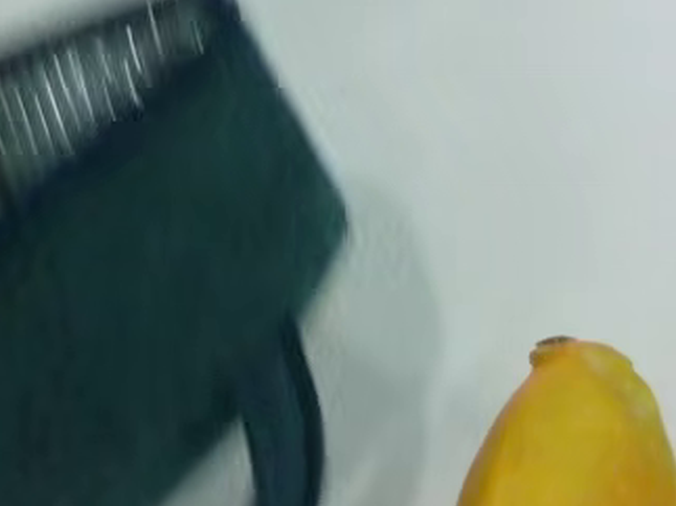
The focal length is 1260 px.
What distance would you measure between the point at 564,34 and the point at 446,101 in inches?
1.82

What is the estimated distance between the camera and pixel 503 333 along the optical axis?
14.69 inches

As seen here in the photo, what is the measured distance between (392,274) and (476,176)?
43mm

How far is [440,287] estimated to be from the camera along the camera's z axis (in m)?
0.379

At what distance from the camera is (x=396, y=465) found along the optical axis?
35.6cm

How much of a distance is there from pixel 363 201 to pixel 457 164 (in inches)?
1.27

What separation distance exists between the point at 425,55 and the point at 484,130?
3.4cm

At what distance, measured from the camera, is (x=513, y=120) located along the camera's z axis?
0.406 m

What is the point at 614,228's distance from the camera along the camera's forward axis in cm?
38.9

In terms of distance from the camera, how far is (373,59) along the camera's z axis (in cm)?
41.5

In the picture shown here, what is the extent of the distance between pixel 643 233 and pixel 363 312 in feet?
0.286

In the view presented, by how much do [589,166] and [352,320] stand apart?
3.52 inches

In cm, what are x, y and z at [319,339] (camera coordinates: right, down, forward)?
(-0.5, 2.5, 37.1)

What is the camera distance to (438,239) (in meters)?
0.386

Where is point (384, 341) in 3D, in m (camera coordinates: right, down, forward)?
(0.013, 0.026, 0.371)

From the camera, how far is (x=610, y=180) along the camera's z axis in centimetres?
39.6

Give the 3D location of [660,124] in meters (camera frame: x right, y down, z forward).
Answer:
(0.099, -0.040, 0.406)

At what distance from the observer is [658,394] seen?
0.365 metres
